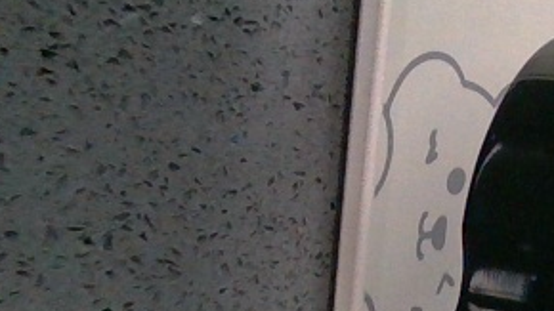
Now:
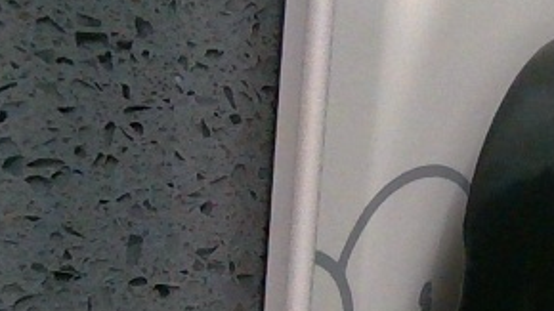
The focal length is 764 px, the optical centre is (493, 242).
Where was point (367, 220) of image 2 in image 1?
[403, 80]
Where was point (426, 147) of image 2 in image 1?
[435, 39]
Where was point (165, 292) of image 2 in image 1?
[297, 108]
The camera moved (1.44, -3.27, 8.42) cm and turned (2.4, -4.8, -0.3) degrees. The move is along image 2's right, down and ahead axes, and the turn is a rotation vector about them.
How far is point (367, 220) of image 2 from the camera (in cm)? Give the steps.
Match in image 1: (403, 80)
Lens distortion: small
Corrected for the turn = (403, 80) rotated by (-2.4, 4.8, 0.3) degrees = (469, 114)
Parallax in y = 114 - 220 = -106 px
Pixels from centre = 114 - 242 = -128 px
Depth = (focal length · move down - pixels from centre · move ahead) / parallax = (764 · (-3.27) - (-128) · 8.42) / (-106) = (-2498.28 - (-1077.76)) / (-106) = -1420.52 / (-106) = 13.4 cm
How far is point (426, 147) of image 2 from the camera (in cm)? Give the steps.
Match in image 1: (435, 39)
Lens distortion: small
Corrected for the turn = (435, 39) rotated by (-2.4, 4.8, 0.3) degrees = (500, 73)
Parallax in x = 500 - 426 = 74 px
Pixels from centre = 500 - 493 = 7 px
Depth = (focal length · move right - pixels from centre · move ahead) / parallax = (764 · 1.44 - 7 · 8.42) / 74 = (1100.16 - 58.94) / 74 = 1041.22 / 74 = 14.1 cm
